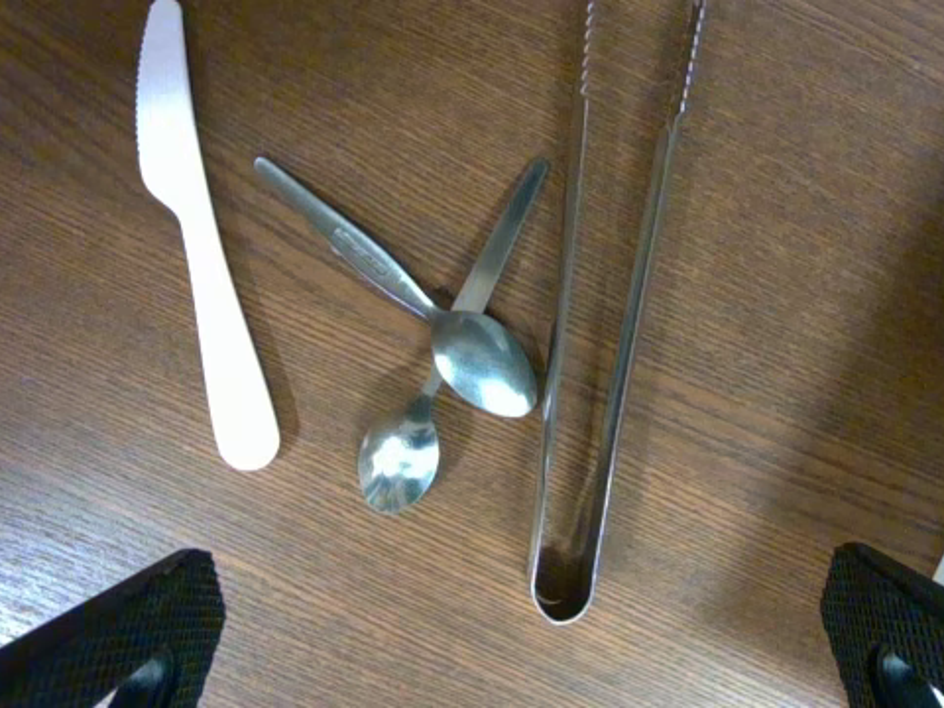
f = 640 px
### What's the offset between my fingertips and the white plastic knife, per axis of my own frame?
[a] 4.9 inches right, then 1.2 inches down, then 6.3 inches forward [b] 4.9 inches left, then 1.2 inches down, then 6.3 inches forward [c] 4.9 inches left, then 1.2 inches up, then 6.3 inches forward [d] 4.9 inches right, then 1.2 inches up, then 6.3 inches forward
c

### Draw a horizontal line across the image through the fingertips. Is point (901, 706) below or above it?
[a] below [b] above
a

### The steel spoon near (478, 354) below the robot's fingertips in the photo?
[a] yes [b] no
b

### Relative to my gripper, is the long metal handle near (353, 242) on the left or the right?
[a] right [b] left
b

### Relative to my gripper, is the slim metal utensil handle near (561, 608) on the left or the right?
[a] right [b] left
a

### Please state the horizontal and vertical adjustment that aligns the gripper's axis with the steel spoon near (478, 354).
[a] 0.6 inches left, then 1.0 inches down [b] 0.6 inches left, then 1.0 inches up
a

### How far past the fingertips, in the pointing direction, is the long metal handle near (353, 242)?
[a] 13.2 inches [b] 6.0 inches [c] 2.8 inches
b

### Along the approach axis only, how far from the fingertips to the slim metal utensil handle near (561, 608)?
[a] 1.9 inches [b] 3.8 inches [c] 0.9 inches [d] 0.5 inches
b

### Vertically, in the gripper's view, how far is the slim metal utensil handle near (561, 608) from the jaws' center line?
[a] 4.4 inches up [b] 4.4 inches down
b

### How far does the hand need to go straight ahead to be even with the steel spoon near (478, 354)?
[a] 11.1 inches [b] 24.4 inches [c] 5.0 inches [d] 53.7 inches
c

